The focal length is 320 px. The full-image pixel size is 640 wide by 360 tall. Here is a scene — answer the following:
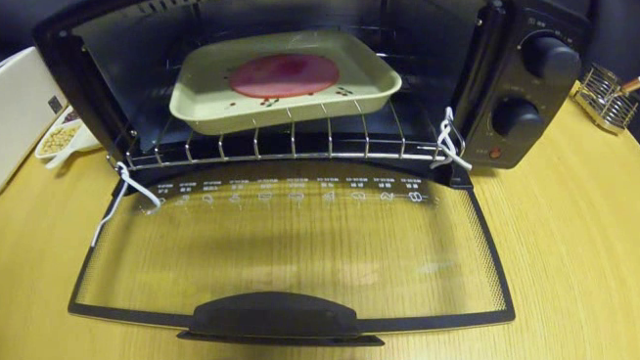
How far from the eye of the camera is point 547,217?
0.788ft

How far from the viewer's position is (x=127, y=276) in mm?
195

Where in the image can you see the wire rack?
(287, 144)

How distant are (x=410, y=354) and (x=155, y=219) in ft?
0.718

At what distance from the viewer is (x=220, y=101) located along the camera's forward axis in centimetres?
19.9

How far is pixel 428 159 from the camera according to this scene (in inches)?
8.43

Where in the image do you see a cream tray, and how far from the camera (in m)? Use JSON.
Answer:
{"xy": [208, 108], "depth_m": 0.195}

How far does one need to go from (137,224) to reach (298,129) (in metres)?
0.152

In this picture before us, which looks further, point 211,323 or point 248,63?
point 248,63

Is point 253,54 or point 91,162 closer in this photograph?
point 253,54

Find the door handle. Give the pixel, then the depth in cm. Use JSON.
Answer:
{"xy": [279, 319], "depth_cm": 17.2}

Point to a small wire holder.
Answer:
(608, 98)

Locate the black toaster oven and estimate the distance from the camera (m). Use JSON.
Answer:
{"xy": [522, 83], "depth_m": 0.170}

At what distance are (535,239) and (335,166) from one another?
185 mm

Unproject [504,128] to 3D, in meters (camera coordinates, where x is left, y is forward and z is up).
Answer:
(-0.127, 0.196, 0.048)

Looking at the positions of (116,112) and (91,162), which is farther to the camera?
(91,162)

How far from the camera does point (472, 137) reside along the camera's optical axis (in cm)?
21.6

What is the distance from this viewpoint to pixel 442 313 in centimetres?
18.0

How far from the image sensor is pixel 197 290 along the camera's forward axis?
18.9 centimetres

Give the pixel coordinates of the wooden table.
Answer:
(600,279)

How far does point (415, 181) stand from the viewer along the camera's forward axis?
26.0 centimetres

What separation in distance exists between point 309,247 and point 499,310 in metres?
0.145

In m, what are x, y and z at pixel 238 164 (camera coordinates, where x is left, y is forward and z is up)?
(0.069, 0.269, 0.017)
